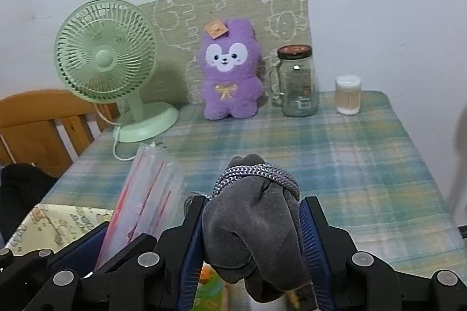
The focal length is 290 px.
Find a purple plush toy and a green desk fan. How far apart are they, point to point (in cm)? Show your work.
Purple plush toy: at (229, 58), depth ≈ 58.9 cm
Green desk fan: at (105, 45), depth ≈ 46.7 cm
Offset across the image ≈ 22.5 cm
Depth offset = 58.9 − 46.7 = 12.2 cm
Distance = √(offset across the image² + depth offset²) = √(22.5² + 12.2²) = 25.6 cm
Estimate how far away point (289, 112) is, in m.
0.597
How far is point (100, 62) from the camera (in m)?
0.470
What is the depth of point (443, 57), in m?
0.597
